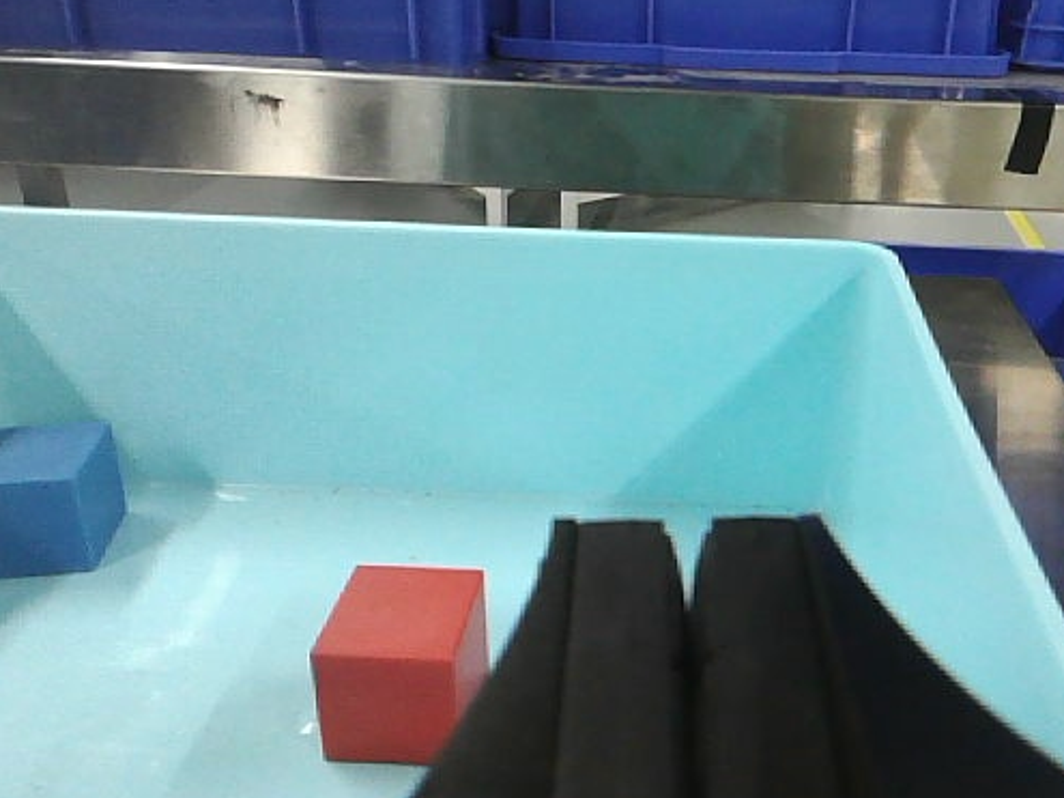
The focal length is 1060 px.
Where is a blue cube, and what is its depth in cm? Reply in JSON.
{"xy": [50, 500], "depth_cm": 32.1}
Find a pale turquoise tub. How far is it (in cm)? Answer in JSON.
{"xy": [534, 358], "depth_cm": 36.1}
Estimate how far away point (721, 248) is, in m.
0.348
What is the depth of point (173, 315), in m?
0.358
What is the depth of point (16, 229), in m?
0.351
